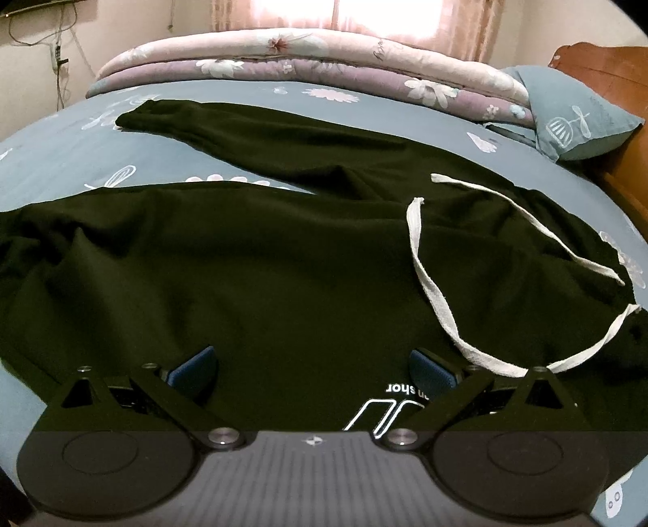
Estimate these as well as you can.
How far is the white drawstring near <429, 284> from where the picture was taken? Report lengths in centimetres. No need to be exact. ~18cm
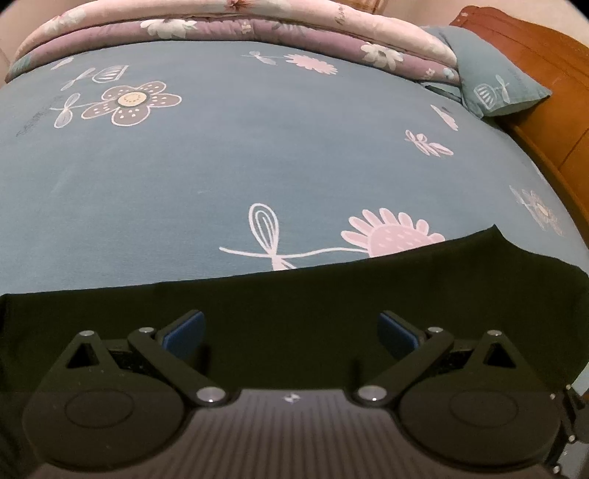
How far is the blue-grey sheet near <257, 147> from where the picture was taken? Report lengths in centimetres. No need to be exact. ~32cm
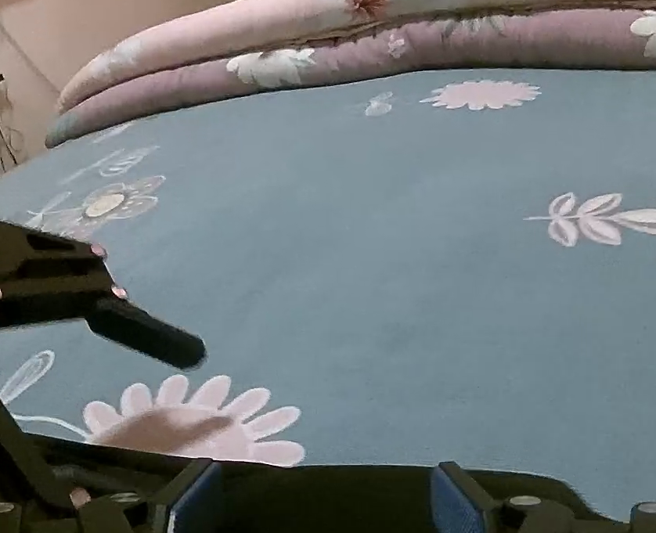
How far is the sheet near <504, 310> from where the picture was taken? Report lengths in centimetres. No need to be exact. ~30cm
